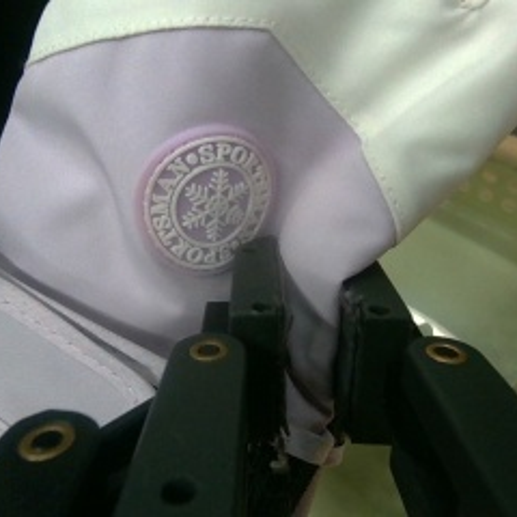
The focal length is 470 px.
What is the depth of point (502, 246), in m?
0.28
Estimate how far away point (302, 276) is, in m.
0.10
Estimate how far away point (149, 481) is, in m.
0.05
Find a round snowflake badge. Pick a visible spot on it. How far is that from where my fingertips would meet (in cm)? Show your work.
Where the fingertips would meet: at (290, 294), depth ≈ 11.2 cm
Round snowflake badge: at (207, 190), depth ≈ 9.4 cm
Forward = object depth - fingertip depth = 9.4 - 11.2 = -1.8 cm
Right of the fingertips ≈ -1.8 cm
Down from the fingertips ≈ -2.2 cm
Distance = √(forward² + right² + down²) = √((-1.8)² + (-1.8)² + (-2.2)²) = 3.4 cm
